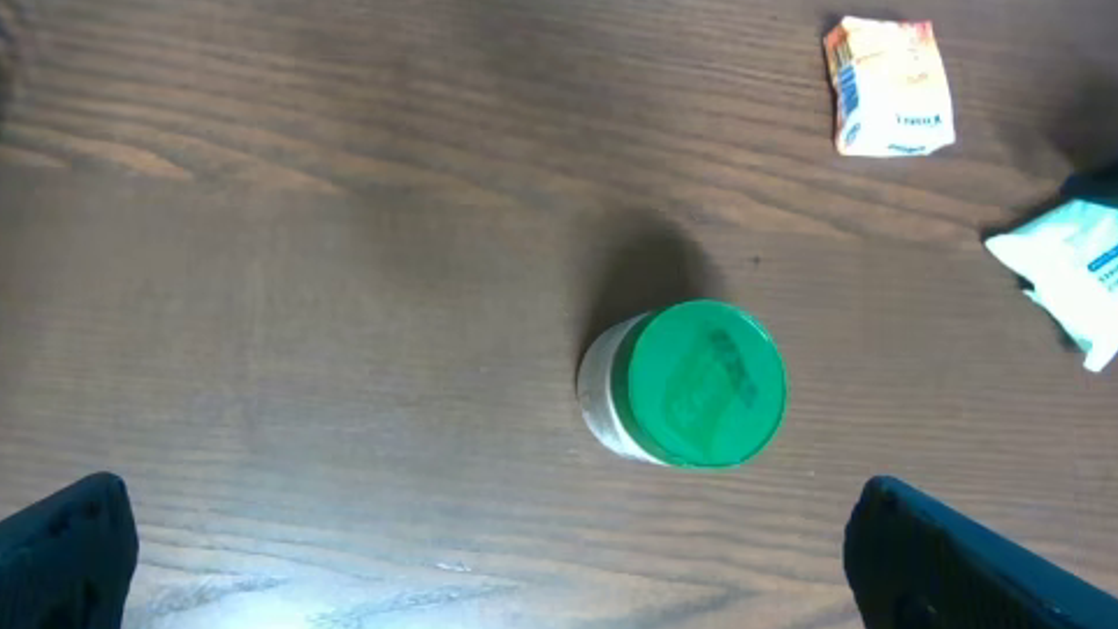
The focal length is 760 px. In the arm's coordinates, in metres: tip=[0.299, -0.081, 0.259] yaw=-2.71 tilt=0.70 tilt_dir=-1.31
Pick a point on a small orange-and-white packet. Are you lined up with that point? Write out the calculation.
Small orange-and-white packet: at (894, 107)
Spot straight below the gripper: (399, 454)
Gap right in the image ≈ 0.249 m
Gap up in the image ≈ 0.178 m
Image right, in the arm's axes = (cos(yaw), sin(yaw)) = (cos(-2.71), sin(-2.71)) = (-0.908, -0.418)
Image up, in the arm's axes = (-sin(yaw), cos(yaw)) = (0.418, -0.908)
Move = gap right × image right + gap up × image up = 0.249 × (-0.908, -0.418) + 0.178 × (0.418, -0.908) = (-0.152, -0.266) m
Target = tip + move = (0.299, -0.081) + (-0.152, -0.266) = (0.147, -0.347) m
Length of the move = √((-0.152)² + (-0.266)²) = 0.306 m
Lined up (within 0.02 m)? 0.306 ≥ 0.02, so no
